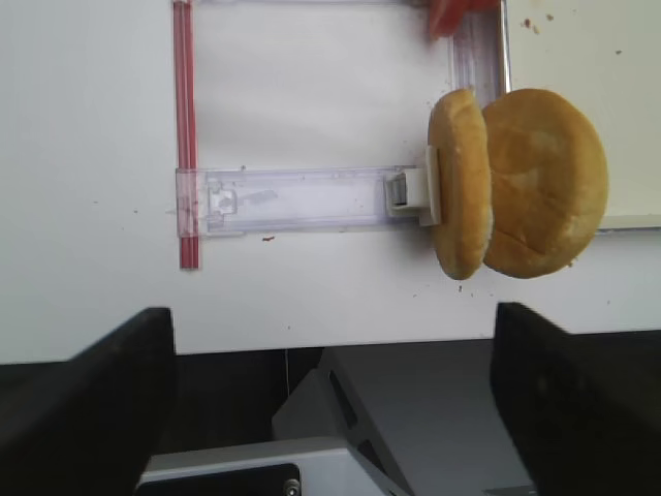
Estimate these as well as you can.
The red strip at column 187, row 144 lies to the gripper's left.
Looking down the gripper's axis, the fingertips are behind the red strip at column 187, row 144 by 19 centimeters.
